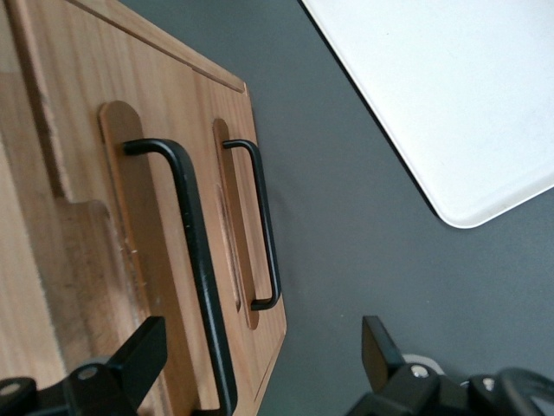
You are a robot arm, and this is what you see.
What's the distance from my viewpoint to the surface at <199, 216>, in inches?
6.8 inches
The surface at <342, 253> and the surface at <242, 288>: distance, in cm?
17.6 centimetres
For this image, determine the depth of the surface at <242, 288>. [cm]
31.6 centimetres
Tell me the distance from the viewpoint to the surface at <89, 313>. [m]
0.143 metres
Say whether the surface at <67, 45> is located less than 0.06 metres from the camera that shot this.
no
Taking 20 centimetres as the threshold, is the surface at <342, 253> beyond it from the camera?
yes
